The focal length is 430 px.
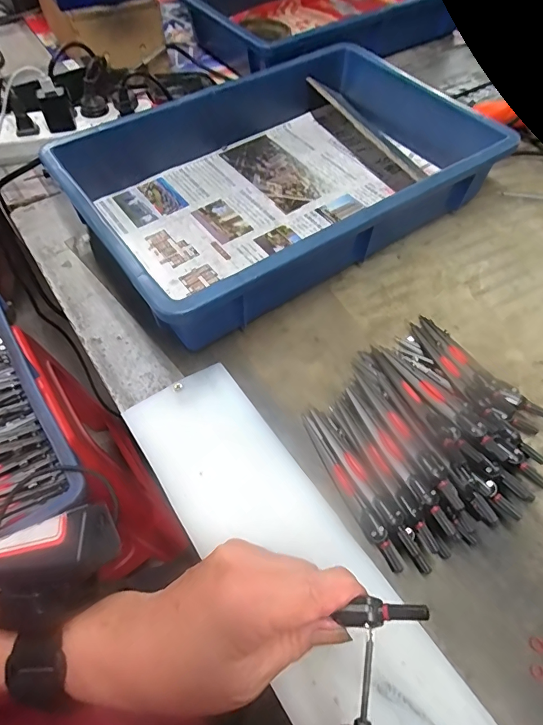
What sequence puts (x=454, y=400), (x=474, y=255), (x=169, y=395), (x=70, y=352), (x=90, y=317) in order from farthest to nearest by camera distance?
(x=70, y=352), (x=474, y=255), (x=90, y=317), (x=169, y=395), (x=454, y=400)

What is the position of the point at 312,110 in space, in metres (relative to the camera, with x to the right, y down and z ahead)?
(0.059, -0.358, 0.610)

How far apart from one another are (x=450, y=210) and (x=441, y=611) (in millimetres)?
414

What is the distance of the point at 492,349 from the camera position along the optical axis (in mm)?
400

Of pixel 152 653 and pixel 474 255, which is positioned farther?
pixel 474 255

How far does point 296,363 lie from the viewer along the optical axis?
0.389 metres

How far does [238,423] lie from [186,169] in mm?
362

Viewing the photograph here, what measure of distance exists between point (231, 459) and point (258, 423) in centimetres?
3.8

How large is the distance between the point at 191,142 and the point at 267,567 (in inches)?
22.13

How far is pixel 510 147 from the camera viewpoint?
454 millimetres

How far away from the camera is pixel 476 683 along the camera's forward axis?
0.855 feet

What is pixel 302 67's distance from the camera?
56.5 cm

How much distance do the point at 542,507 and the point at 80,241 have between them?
1.650 feet

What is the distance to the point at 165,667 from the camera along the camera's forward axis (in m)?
0.183

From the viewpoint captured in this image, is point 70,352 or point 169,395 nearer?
point 169,395

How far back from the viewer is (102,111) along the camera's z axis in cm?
56.8

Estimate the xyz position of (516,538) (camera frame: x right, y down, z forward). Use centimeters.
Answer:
(17.6, 12.6, 30.8)

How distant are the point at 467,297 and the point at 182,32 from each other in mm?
751

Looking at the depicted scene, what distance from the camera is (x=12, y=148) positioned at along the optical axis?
539 millimetres

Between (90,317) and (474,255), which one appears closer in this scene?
(90,317)

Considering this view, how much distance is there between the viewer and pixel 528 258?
1.536ft

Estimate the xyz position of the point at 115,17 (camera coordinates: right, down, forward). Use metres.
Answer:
(-0.223, -0.492, 0.613)

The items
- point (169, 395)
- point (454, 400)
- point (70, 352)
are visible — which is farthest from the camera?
point (70, 352)
